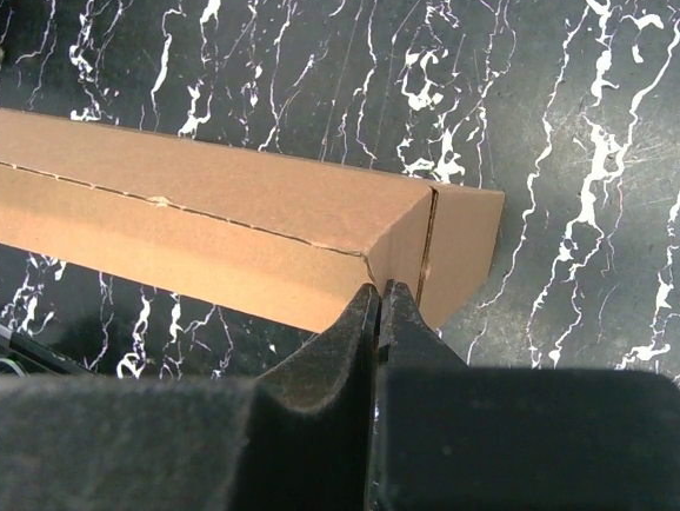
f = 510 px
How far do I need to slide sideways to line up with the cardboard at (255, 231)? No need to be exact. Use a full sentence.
Relative to the jaws, the side-to-side position of the cardboard is 46 mm to the left.
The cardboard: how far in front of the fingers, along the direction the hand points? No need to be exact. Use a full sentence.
Ignoring sideways offset, the cardboard is ahead of the fingertips along the approach axis by 37 mm.
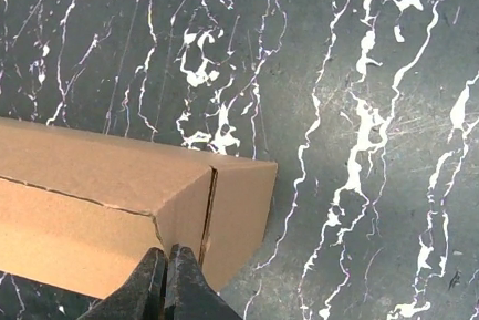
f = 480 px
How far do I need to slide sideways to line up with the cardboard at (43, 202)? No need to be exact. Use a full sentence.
Relative to the jaws, the side-to-side position of the cardboard at (43, 202) is 52 mm to the left.
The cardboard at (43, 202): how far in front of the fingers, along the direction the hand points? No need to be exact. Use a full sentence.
Ignoring sideways offset, the cardboard at (43, 202) is ahead of the fingertips along the approach axis by 42 mm.
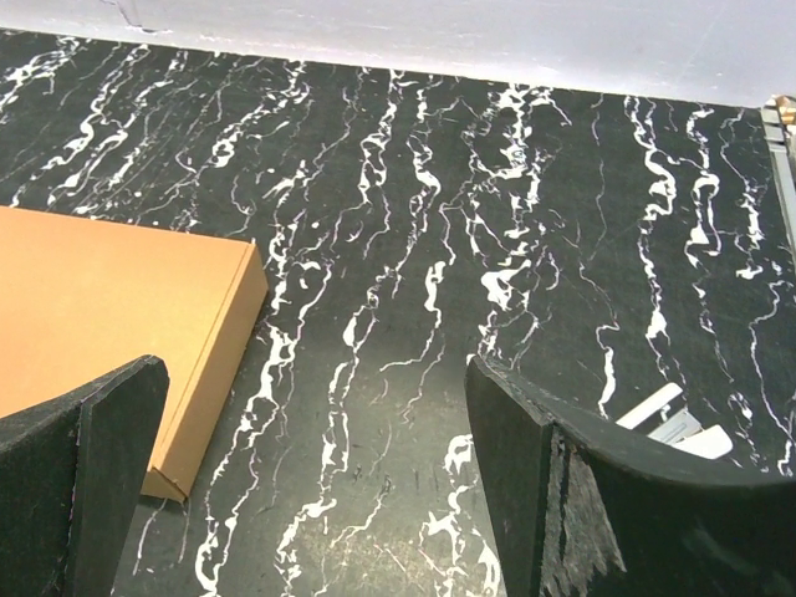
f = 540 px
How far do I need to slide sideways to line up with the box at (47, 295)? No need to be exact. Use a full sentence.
Relative to the jaws, the side-to-side position of the box is 208 mm to the left.
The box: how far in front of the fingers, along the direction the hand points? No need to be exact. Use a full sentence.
Ignoring sideways offset, the box is ahead of the fingertips along the approach axis by 182 mm.
